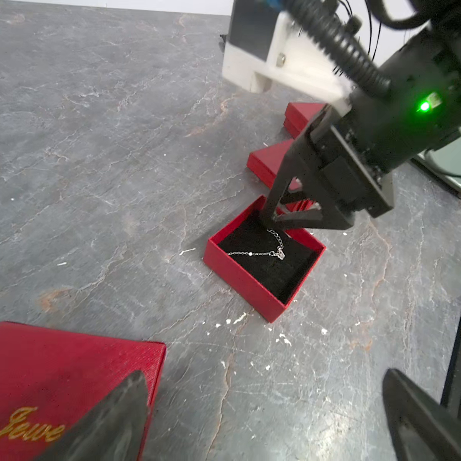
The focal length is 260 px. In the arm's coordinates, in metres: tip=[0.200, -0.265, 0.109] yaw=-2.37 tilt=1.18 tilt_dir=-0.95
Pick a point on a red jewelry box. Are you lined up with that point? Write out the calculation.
Red jewelry box: pixel (42, 373)
Spot straight below the gripper: (212, 415)
Error right in the image ≈ -0.093 m
Error up in the image ≈ 0.010 m
Image right, in the arm's axes = (cos(yaw), sin(yaw)) = (cos(-2.37), sin(-2.37)) = (-0.717, -0.697)
Image up, in the arm's axes = (-sin(yaw), cos(yaw)) = (0.697, -0.717)
Move = error right · image right + error up · image up = -0.093 · (-0.717, -0.697) + 0.010 · (0.697, -0.717) = (0.074, 0.058) m
Target = tip + move = (0.200, -0.265) + (0.074, 0.058) = (0.274, -0.207) m
Distance to move = √(0.074² + 0.058²) = 0.094 m
Lined up (within 0.02 m)? 0.094 ≥ 0.02, so no
